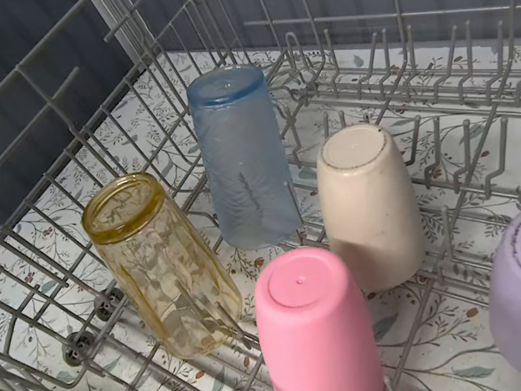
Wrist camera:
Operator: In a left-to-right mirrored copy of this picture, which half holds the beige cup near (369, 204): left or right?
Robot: Left.
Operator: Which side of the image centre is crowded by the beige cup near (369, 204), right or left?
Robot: Right.
